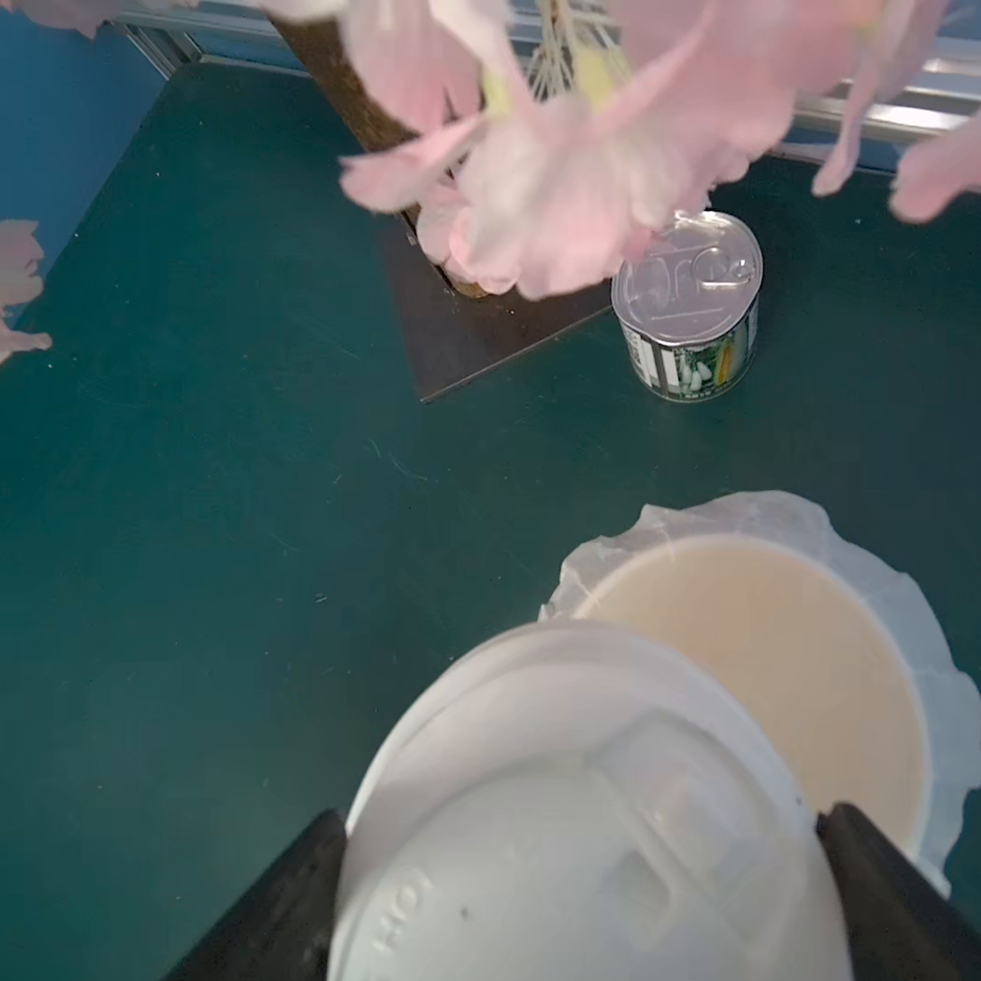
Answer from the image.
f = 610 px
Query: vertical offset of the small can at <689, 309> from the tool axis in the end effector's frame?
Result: up 3.9 centimetres
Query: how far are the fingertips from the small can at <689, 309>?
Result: 26.8 centimetres
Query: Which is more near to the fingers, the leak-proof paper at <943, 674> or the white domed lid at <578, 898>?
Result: the white domed lid
